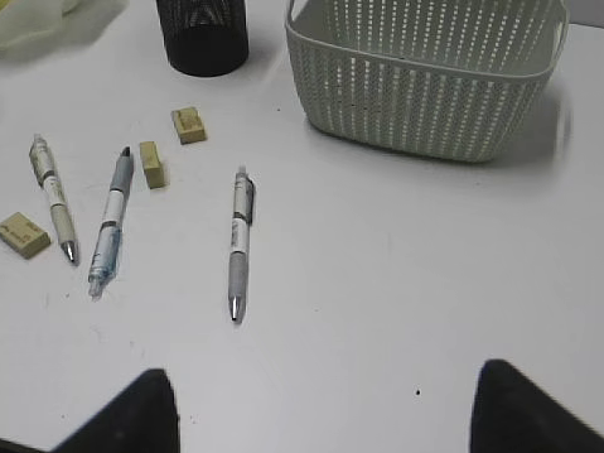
[request] If one arm comes in from the left edge of the photo and another from the right, which arm is nearer to the pen at (106, 255), left or right?
[reply] left
[request] Which half of the photo, left or right, would you crop off to keep the small olive-tan eraser at (19, 232)?
[reply] right
